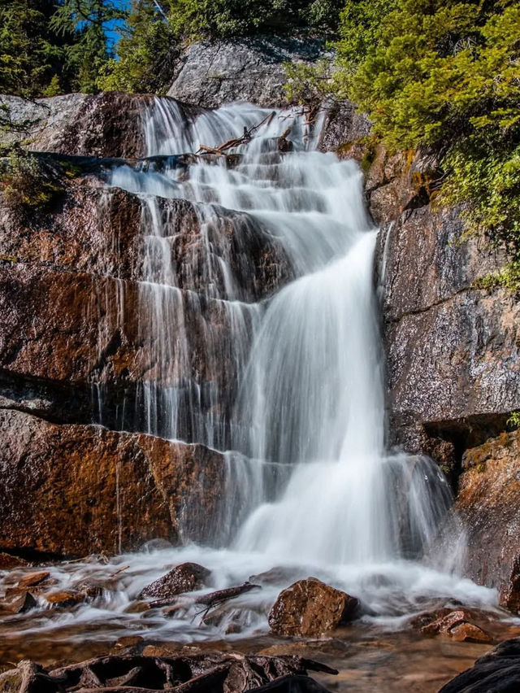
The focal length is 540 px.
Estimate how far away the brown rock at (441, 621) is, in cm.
470.7
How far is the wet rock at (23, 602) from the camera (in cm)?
543.0
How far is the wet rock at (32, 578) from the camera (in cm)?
624.6
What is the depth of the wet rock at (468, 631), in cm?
446.9
